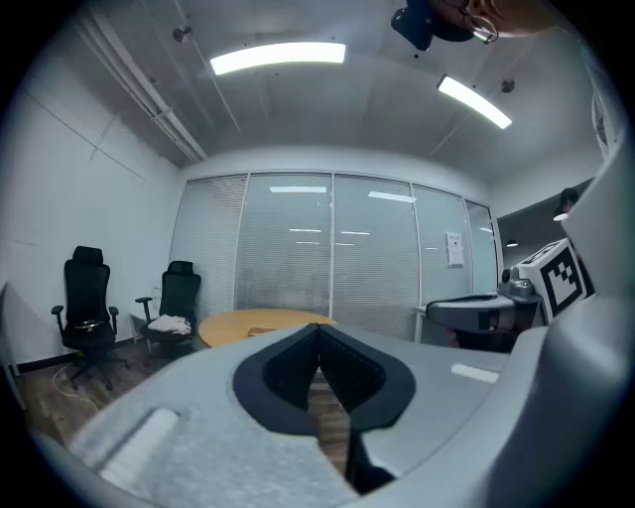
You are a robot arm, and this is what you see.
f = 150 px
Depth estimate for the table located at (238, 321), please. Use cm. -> 96.9
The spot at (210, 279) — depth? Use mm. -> 1583
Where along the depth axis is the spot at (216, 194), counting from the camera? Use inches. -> 68.7
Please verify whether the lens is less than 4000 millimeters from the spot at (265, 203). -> yes
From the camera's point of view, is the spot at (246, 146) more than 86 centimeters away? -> yes
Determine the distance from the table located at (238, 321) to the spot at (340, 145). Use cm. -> 246.1
